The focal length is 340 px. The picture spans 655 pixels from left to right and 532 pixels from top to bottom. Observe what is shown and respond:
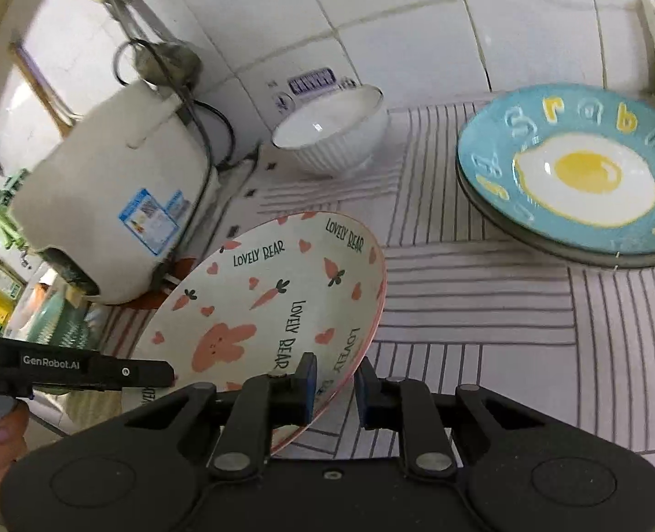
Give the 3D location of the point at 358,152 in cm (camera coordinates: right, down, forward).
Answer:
(2.8, -10.5, 30.3)

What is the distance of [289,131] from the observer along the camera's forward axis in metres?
0.346

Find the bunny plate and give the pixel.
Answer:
[268, 308]

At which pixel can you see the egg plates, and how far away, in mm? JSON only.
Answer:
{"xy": [580, 175], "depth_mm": 180}

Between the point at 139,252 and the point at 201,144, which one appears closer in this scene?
the point at 139,252

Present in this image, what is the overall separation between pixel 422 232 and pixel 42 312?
50.2 cm

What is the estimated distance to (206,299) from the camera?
0.251 m

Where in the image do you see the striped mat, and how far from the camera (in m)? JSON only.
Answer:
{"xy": [498, 317], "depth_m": 0.174}

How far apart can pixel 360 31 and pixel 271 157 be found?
20.2 centimetres

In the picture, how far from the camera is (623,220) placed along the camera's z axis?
14.3cm

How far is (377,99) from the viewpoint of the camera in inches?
12.29

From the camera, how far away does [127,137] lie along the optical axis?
29.7 centimetres

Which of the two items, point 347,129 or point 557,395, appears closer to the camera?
point 557,395

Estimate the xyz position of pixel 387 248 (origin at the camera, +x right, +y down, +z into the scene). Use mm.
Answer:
(44, -13, 247)

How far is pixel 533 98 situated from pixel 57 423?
641 mm

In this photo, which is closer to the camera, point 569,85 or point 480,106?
point 569,85

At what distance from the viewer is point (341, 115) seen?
0.350m

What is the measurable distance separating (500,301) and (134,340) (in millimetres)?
354

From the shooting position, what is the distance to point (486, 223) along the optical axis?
220mm

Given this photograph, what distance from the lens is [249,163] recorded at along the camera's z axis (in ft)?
1.512
